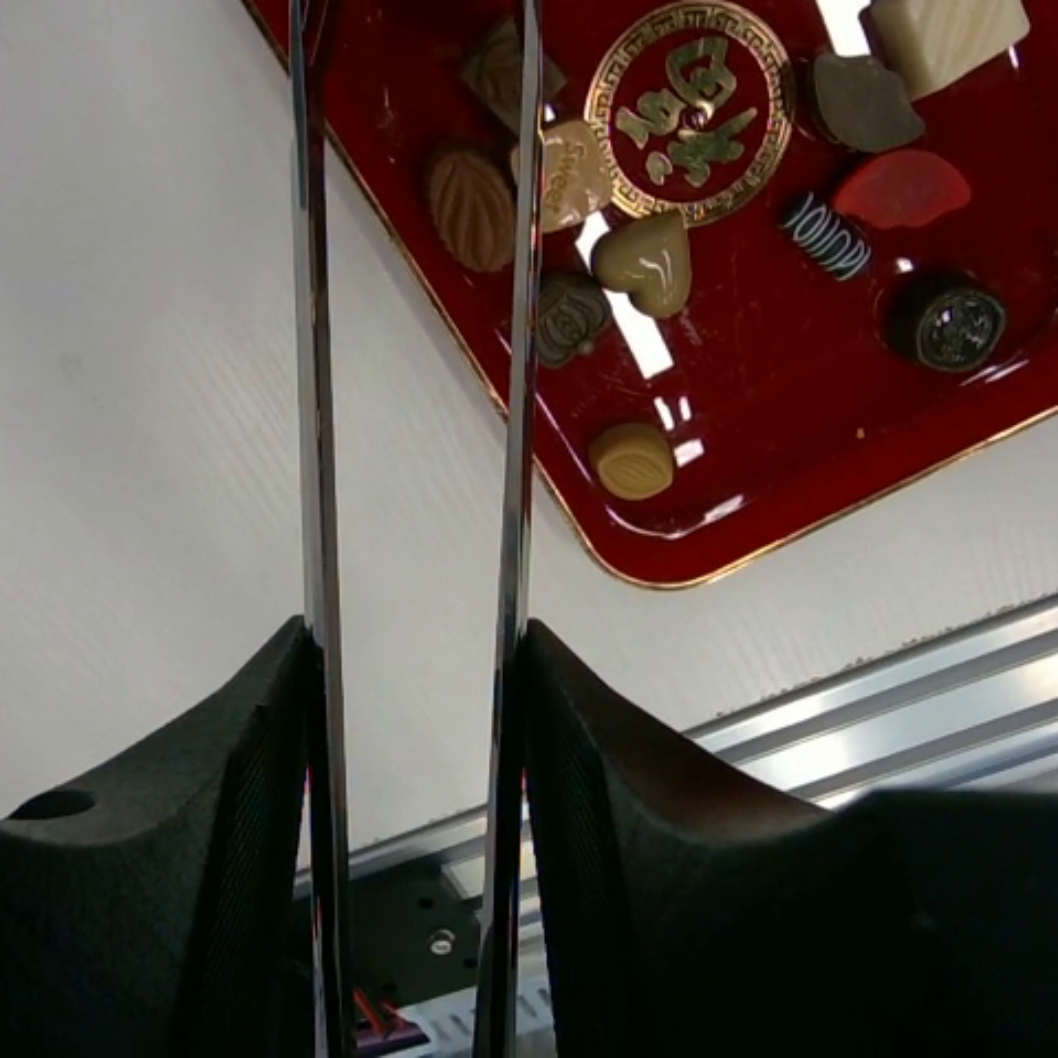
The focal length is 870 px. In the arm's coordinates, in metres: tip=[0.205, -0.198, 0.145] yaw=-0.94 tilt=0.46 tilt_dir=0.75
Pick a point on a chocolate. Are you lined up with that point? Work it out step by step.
Chocolate: at (468, 192)
Spot straight below the gripper: (444, 417)
Gap right in the picture ≈ 0.007 m
Gap up in the picture ≈ 0.067 m
Picture right, in the arm's axes = (cos(yaw), sin(yaw)) = (cos(-0.94), sin(-0.94)) = (0.590, -0.808)
Picture up, in the arm's axes = (-sin(yaw), cos(yaw)) = (0.808, 0.590)
Move = gap right * picture right + gap up * picture up = 0.007 * (0.590, -0.808) + 0.067 * (0.808, 0.590) = (0.058, 0.034) m
Goal = tip + move = (0.205, -0.198) + (0.058, 0.034) = (0.263, -0.164) m
Distance to move = sqrt(0.058^2 + 0.034^2) = 0.067 m
Lined up (within 0.02 m)? 0.067 >= 0.02, so no
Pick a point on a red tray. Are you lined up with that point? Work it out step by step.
Red tray: at (792, 417)
Spot straight below the gripper: (444, 417)
Gap right in the picture ≈ 0.106 m
Gap up in the picture ≈ 0.003 m
Picture right, in the arm's axes = (cos(yaw), sin(yaw)) = (cos(-0.94), sin(-0.94)) = (0.590, -0.808)
Picture up, in the arm's axes = (-sin(yaw), cos(yaw)) = (0.808, 0.590)
Move = gap right * picture right + gap up * picture up = 0.106 * (0.590, -0.808) + 0.003 * (0.808, 0.590) = (0.065, -0.084) m
Goal = tip + move = (0.205, -0.198) + (0.065, -0.084) = (0.270, -0.282) m
Distance to move = sqrt(0.065^2 + (-0.084)^2) = 0.106 m
Lined up (within 0.02 m)? 0.106 >= 0.02, so no
